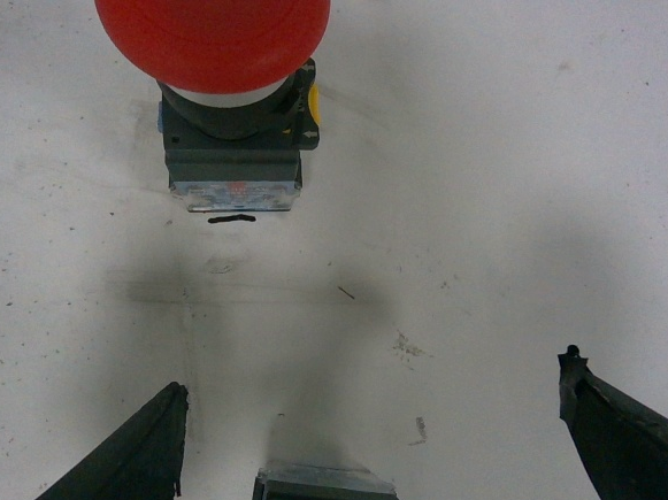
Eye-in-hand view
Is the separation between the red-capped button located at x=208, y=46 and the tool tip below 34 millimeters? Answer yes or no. No
